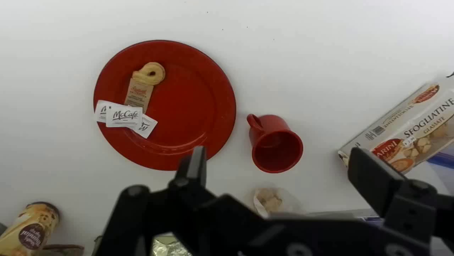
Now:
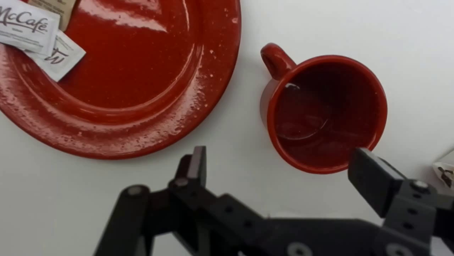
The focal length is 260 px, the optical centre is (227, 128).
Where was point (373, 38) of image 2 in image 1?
[303, 97]
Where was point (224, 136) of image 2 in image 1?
[231, 150]
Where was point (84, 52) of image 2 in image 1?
[157, 122]
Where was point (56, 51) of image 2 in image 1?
[143, 124]
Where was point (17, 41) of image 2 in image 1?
[125, 124]
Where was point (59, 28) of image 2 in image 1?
[142, 113]
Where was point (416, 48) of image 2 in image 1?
[326, 99]
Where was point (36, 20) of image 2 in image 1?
[132, 113]
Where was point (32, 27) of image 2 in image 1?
[131, 117]
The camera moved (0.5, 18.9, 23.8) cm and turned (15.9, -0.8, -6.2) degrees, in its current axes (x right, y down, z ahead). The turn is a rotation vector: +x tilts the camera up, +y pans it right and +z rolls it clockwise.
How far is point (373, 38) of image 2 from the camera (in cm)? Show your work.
In image 1: (303, 97)
Lens distortion: small
Without the rotation = (303, 97) rotated by (-15.9, 0.8, 6.2) degrees = (307, 178)
Disparity in y = 178 − 38 = 140 px
Pixels from centre = 178 − 128 = 50 px
Depth = (focal length × move down − pixels from centre × move ahead) ÷ disparity = (260 × 18.9 − 50 × 23.8) ÷ 140 = (4914 − 1190) ÷ 140 = 3724 ÷ 140 = 26.6 cm
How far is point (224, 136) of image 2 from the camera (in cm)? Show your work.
In image 1: (231, 150)
Lens distortion: small
Without the rotation = (231, 150) rotated by (-15.9, 0.8, 6.2) degrees = (228, 227)
Disparity in y = 227 − 136 = 91 px
Pixels from centre = 227 − 128 = 99 px
Depth = (focal length × move down − pixels from centre × move ahead) ÷ disparity = (260 × 18.9 − 99 × 23.8) ÷ 91 = (4914 − 2356.2) ÷ 91 = 2557.8 ÷ 91 = 28.1 cm
